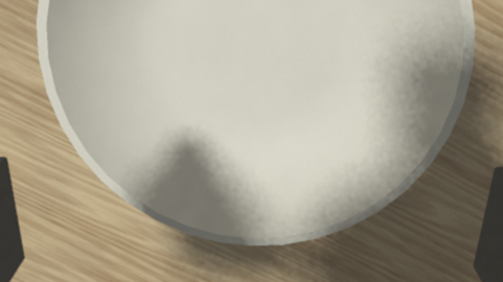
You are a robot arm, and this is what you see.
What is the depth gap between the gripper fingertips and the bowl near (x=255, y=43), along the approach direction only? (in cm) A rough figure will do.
8 cm
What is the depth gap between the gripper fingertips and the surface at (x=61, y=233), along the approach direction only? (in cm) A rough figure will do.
9 cm
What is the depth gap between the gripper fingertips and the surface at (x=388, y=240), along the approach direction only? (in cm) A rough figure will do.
8 cm
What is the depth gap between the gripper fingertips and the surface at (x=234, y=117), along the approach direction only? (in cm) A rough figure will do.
8 cm
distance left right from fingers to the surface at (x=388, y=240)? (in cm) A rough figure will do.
right by 5 cm
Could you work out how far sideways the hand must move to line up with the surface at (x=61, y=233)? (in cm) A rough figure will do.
left by 8 cm
